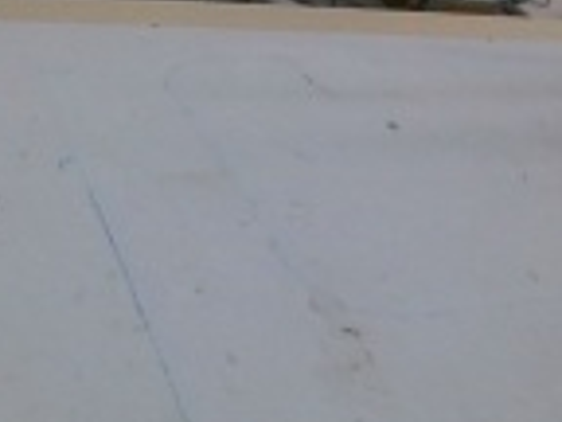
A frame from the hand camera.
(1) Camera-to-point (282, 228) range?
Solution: 29.4 centimeters
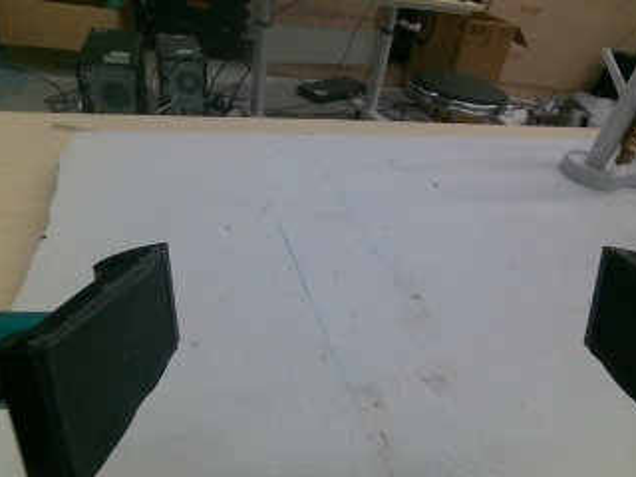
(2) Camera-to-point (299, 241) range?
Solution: 27.0 centimeters
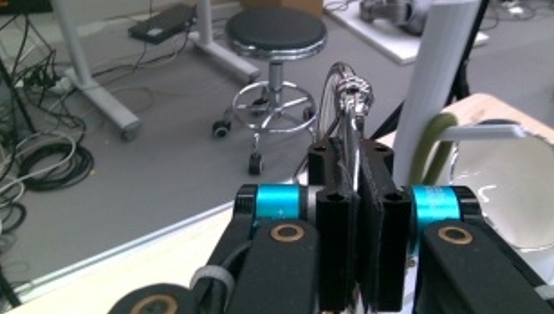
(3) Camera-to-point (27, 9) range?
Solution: 223.2 centimeters
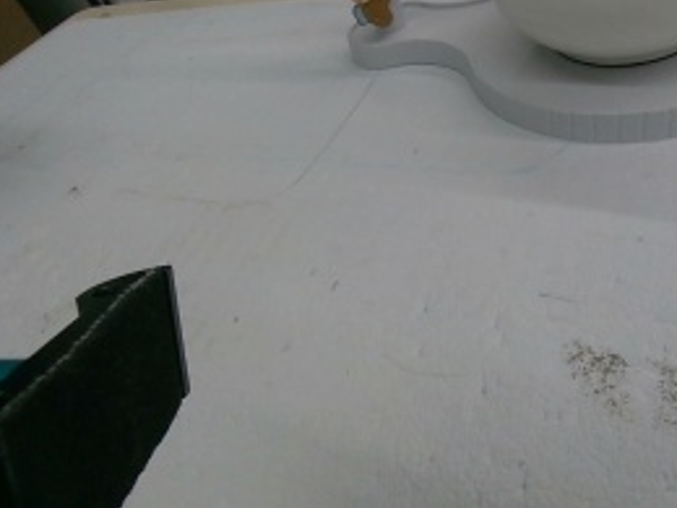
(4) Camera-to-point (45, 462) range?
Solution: 6.3 centimeters
